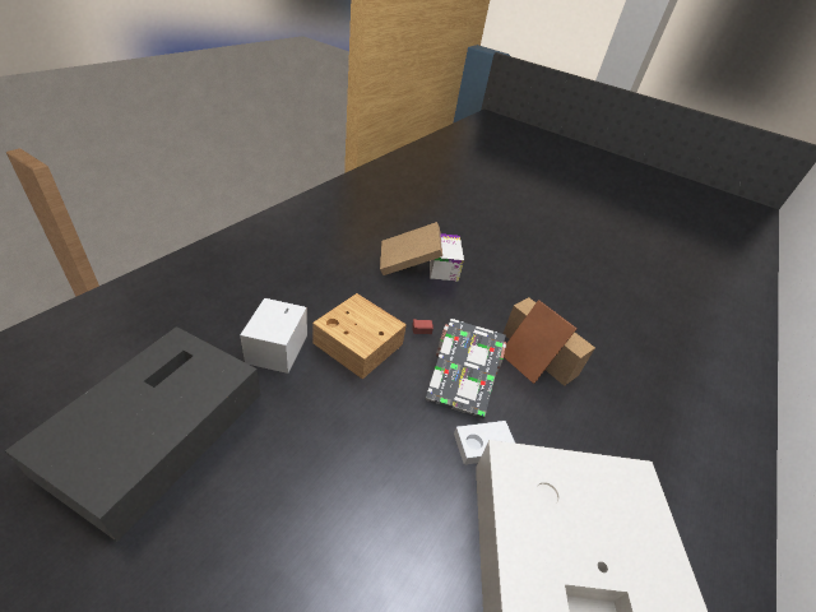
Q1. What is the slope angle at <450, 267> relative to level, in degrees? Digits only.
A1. 90

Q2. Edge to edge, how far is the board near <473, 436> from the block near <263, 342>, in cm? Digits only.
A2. 25

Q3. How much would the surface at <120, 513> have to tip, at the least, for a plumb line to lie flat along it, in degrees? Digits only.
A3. 0

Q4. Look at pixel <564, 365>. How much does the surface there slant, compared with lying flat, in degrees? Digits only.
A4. 90

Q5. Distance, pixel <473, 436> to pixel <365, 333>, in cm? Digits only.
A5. 21

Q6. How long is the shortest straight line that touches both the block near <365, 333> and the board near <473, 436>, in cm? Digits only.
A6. 15

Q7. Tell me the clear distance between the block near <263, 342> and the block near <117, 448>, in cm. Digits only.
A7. 3

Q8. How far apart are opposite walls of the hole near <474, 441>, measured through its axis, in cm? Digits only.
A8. 2

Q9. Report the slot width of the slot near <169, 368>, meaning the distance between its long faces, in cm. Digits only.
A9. 2

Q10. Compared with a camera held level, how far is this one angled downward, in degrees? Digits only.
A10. 41

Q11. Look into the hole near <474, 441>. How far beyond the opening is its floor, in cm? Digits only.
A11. 1

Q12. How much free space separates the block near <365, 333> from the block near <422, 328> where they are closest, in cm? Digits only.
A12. 3

